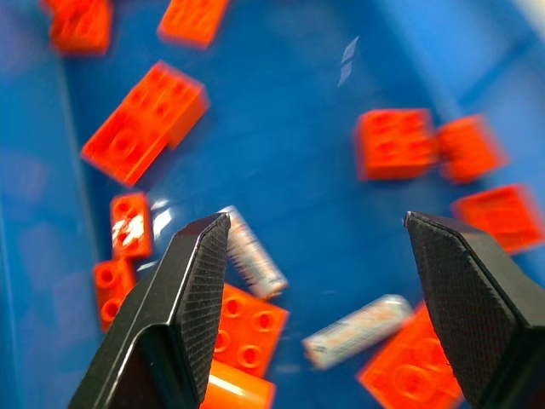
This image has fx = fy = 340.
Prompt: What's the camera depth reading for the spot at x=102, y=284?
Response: ~14.8cm

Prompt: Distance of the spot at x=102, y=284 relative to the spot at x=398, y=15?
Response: ~22.6cm

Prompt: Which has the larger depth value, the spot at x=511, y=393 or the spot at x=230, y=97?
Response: The spot at x=230, y=97

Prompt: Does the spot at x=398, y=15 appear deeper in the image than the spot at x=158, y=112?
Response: Yes

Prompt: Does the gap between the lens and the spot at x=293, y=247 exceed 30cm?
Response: No

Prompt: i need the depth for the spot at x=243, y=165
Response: ~18.1cm

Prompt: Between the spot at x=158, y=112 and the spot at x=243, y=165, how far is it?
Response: ~5.2cm

